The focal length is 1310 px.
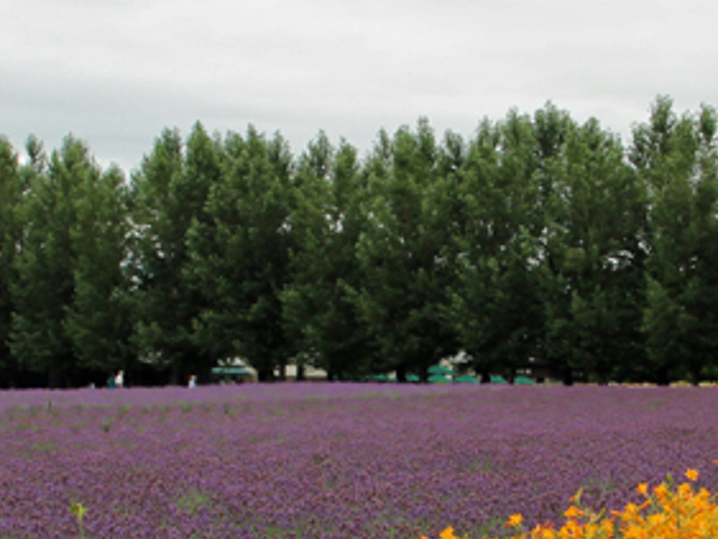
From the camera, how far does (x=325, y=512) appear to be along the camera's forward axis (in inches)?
266

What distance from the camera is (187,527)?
6.46 metres

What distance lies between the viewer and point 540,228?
34.4 meters

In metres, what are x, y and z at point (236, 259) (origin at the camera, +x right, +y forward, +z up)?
(-3.47, 37.64, 0.29)

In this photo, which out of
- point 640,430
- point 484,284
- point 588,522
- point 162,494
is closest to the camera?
point 588,522

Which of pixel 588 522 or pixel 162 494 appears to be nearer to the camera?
pixel 588 522

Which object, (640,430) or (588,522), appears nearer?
(588,522)

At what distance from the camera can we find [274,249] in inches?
1498

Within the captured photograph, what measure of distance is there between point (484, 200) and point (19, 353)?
15634mm

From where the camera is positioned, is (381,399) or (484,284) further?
(484,284)

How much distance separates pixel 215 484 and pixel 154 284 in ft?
107

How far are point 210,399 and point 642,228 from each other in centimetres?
1731

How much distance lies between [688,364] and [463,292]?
6.03 m

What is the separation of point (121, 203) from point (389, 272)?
415 inches

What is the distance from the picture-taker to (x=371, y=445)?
392 inches

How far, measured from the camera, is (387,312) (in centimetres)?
3476

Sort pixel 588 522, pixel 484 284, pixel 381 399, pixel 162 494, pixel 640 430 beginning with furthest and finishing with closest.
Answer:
pixel 484 284
pixel 381 399
pixel 640 430
pixel 162 494
pixel 588 522

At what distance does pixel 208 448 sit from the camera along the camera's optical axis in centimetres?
1008

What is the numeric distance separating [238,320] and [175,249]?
12.6 ft

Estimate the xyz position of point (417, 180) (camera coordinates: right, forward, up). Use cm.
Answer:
(170, 3677, 251)

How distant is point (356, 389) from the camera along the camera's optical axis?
23.1 metres

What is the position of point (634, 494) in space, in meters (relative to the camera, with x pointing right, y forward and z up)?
(1.62, 7.56, -1.32)

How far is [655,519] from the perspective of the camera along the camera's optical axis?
4.32 m
